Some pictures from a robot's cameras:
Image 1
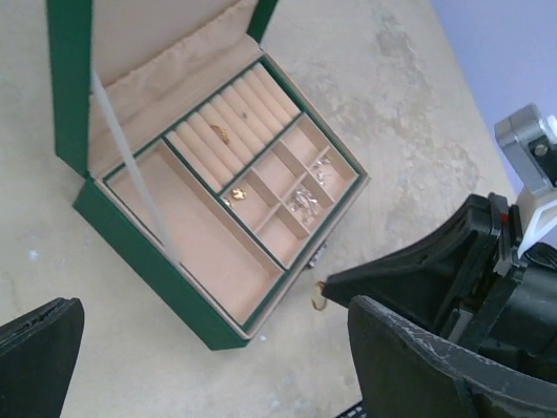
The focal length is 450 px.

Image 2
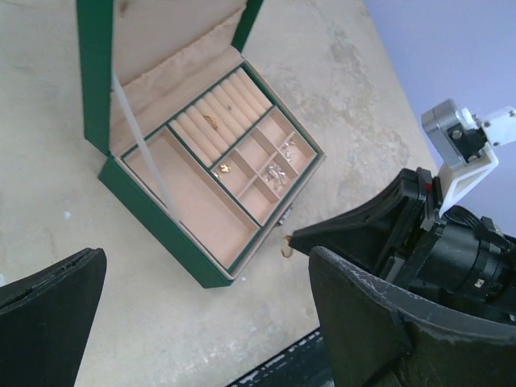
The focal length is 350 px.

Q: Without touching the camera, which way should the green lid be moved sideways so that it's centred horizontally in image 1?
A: right
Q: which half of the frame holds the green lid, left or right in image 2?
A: left
